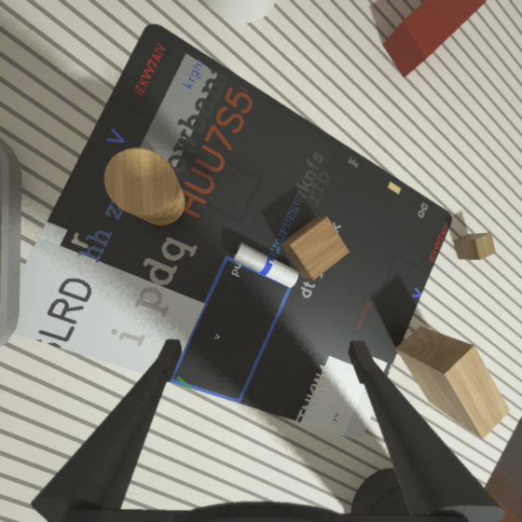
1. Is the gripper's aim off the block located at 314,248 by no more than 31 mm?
Nope
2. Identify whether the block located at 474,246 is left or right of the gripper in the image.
right
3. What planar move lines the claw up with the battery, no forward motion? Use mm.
right 1, up 4
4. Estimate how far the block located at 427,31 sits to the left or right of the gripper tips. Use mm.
right 163
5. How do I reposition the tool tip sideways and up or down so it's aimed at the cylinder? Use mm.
left 79, up 84
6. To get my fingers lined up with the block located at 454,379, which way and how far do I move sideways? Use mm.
right 184
